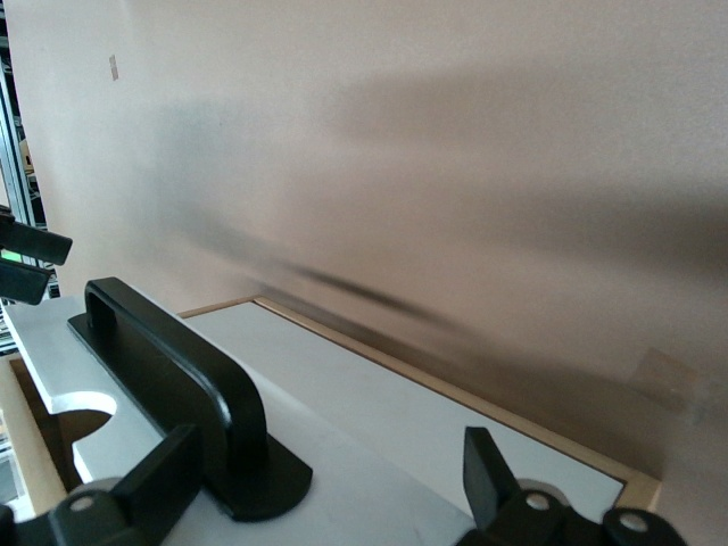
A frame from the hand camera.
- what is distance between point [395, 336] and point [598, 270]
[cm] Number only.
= 14.2
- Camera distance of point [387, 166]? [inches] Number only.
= 11.0
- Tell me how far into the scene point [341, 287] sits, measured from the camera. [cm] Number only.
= 33.4
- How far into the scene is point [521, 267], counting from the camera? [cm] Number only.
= 22.6
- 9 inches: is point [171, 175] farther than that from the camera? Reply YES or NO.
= YES
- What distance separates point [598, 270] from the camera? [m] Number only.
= 0.200
